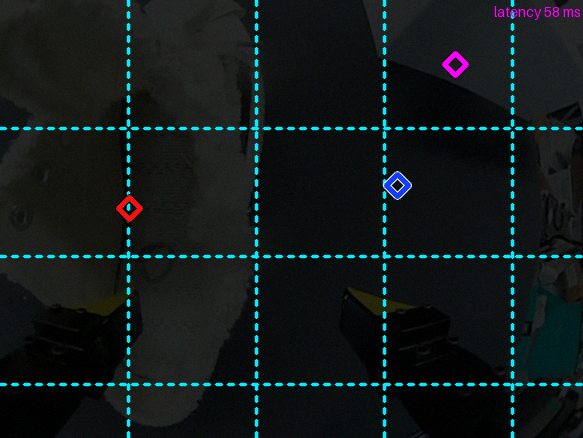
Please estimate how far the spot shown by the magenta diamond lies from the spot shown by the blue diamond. 13.7 cm.
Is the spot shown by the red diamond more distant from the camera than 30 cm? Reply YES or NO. NO.
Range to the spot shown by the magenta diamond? 19.3 cm.
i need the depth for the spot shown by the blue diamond 20.1 cm.
